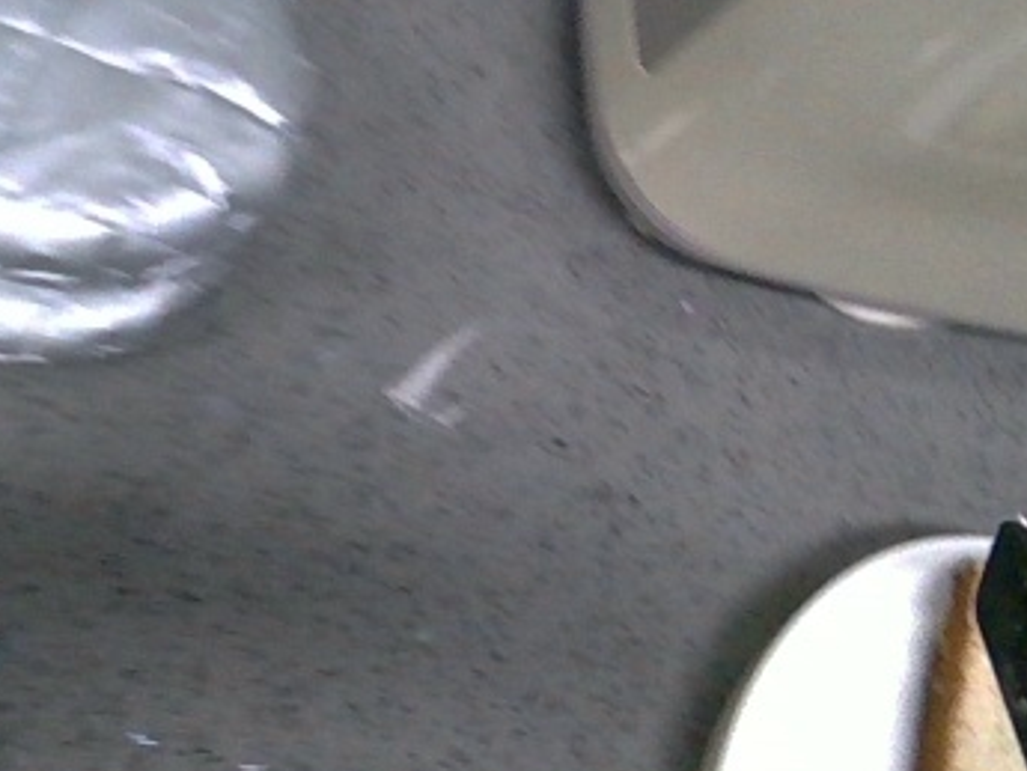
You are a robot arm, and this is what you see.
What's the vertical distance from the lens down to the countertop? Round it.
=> The camera is at 10 in.
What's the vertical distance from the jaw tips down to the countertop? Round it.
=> I'd estimate 7 in.
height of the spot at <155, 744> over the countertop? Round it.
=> It's 0 in up.
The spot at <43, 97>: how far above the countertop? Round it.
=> It's 2 in up.
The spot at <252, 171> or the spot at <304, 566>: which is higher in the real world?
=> The spot at <252, 171> is higher.
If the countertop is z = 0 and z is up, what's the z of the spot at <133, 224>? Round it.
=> It's 2 in up.
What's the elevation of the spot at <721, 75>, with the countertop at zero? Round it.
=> It's 3 in up.
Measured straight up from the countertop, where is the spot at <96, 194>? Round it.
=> It's 2 in up.
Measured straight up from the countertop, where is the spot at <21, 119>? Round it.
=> It's 2 in up.
